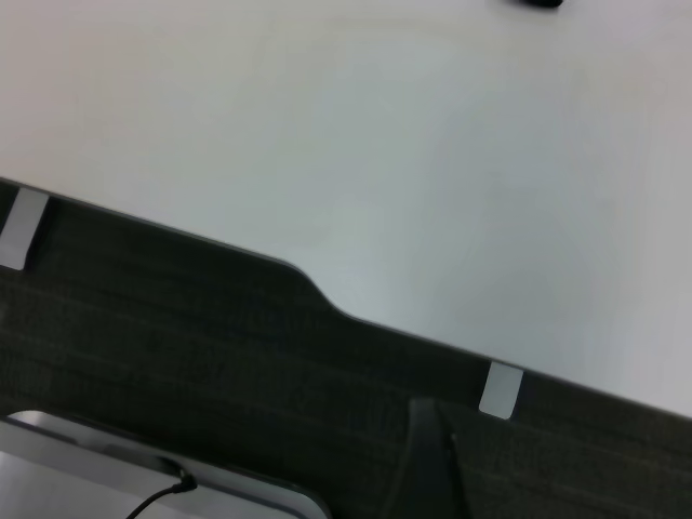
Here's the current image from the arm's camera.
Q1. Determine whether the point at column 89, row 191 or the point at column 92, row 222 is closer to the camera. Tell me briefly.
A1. The point at column 89, row 191 is closer to the camera.

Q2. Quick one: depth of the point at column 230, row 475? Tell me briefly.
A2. Its depth is about 4.0 ft.

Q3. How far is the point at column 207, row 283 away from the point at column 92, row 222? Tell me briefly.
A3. They're about 0.9 ft apart.

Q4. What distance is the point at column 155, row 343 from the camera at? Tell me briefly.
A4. The camera is 4.5 ft from the point at column 155, row 343.

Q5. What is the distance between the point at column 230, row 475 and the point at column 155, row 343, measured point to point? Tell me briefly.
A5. The distance is about 1.1 ft.

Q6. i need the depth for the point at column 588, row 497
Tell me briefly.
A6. About 4.3 ft.

